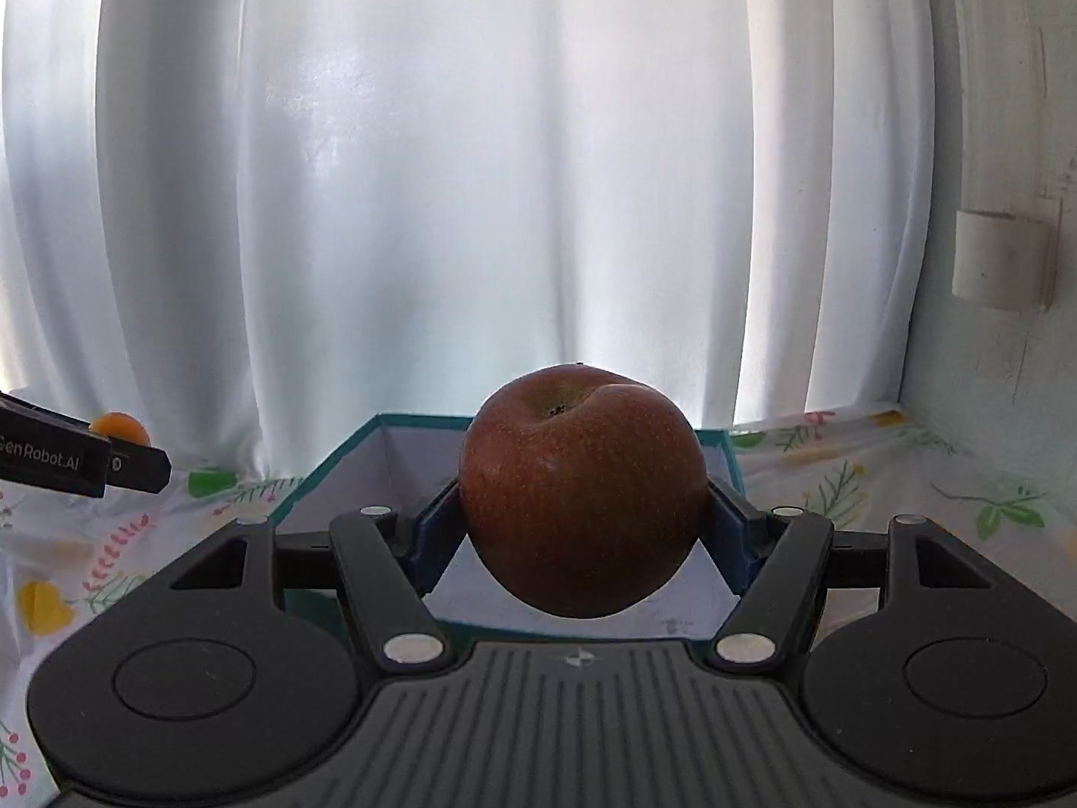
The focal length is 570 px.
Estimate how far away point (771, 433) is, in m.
0.59
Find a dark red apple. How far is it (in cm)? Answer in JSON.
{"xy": [581, 469], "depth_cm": 10.3}
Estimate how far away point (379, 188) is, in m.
0.45
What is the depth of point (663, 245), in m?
0.51
